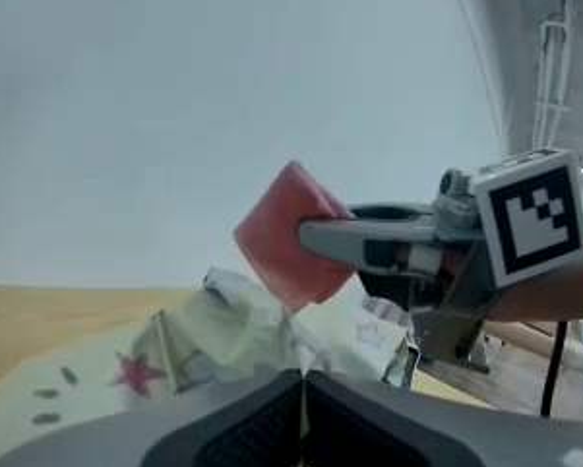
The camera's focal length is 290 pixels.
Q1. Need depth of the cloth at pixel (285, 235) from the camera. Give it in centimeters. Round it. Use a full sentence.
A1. The cloth at pixel (285, 235) sits 24 centimeters from the camera.

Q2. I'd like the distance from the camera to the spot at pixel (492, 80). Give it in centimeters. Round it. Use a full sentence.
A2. In this image, the depth of the spot at pixel (492, 80) is roughly 181 centimeters.

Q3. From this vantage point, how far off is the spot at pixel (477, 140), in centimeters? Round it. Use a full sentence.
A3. In camera coordinates, the spot at pixel (477, 140) has a depth of 180 centimeters.

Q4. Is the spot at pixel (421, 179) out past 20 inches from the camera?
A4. Yes.

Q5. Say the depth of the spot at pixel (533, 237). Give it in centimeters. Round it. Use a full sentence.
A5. Seen from the camera, the spot at pixel (533, 237) lies at a depth of 14 centimeters.

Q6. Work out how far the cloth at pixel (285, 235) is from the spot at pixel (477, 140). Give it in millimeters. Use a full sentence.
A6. The real-world distance between the cloth at pixel (285, 235) and the spot at pixel (477, 140) is approximately 2149 millimeters.

